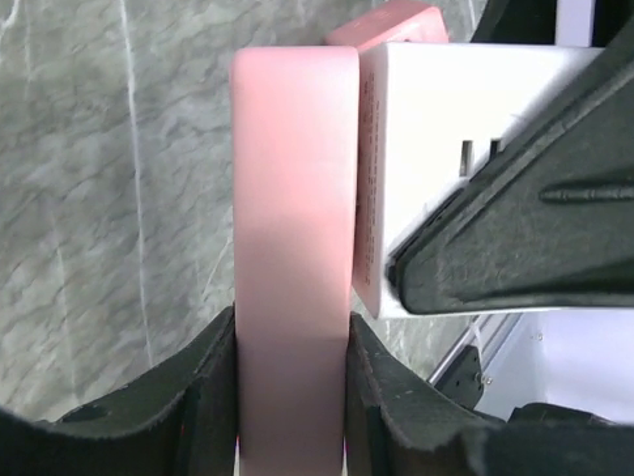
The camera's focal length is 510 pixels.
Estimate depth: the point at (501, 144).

0.106 m

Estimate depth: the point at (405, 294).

0.105 m

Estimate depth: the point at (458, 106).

0.103 m

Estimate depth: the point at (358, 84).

0.104 m

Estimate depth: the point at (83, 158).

0.235 m

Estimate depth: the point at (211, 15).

0.281 m

